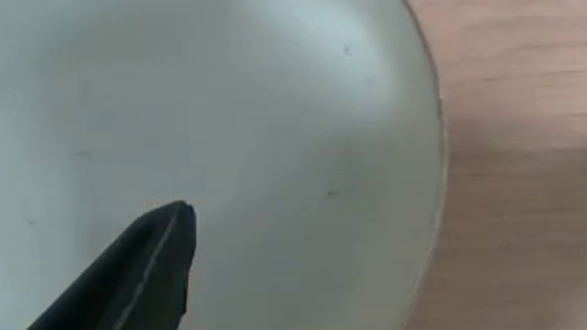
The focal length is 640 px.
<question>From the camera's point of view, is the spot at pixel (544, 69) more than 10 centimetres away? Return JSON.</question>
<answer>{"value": true}</answer>
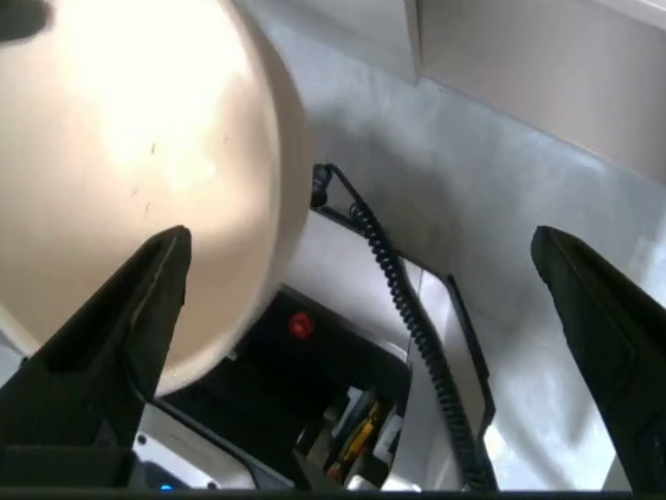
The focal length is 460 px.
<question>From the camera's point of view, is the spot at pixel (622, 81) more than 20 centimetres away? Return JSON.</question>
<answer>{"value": true}</answer>
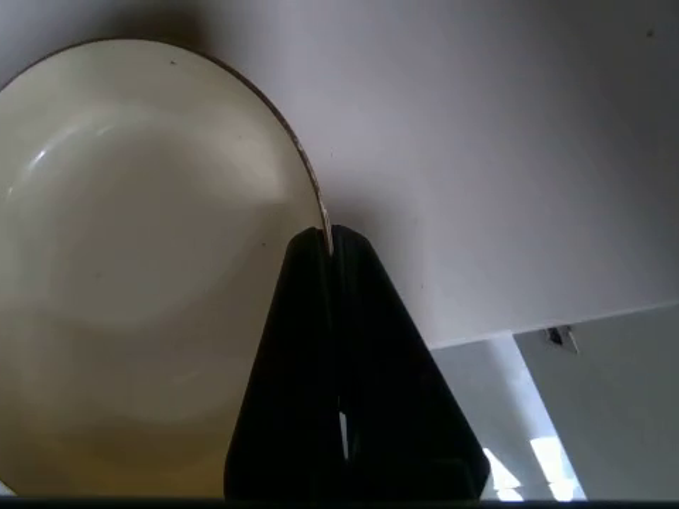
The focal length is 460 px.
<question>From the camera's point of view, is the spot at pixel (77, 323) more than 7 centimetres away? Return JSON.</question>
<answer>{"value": true}</answer>
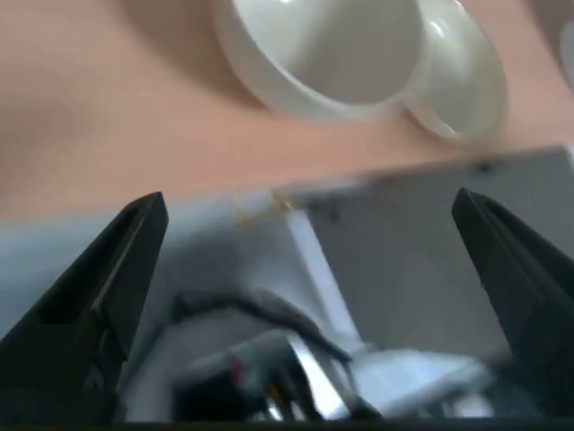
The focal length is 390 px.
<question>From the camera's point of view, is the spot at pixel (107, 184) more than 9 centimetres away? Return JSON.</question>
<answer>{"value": true}</answer>
